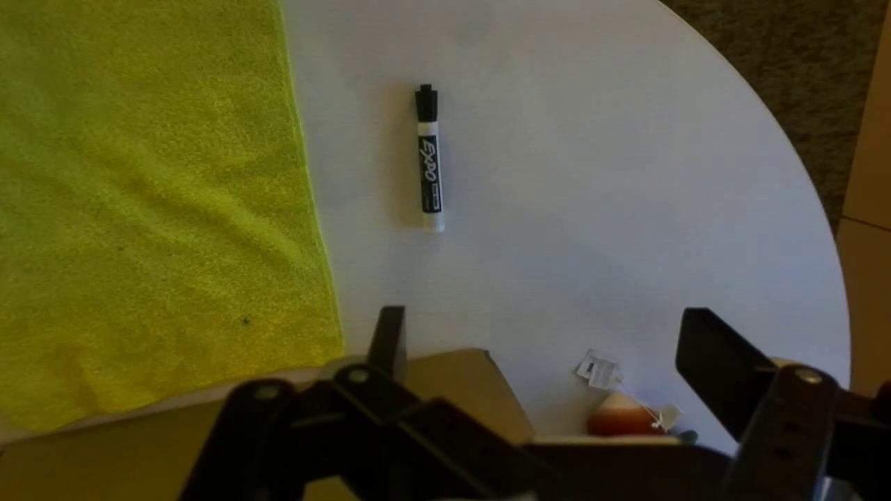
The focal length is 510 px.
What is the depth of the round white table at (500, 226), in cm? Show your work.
True size ≈ 49.8 cm
Endpoints: (321, 226), (828, 226)
Size in the image = 828 - 321 = 507 px
Depth = focal length · true size / size in the image = 510 · 49.8 / 507 = 50.1 cm
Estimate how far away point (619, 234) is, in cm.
50.4
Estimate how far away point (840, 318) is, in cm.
54.6
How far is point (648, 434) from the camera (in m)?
0.560
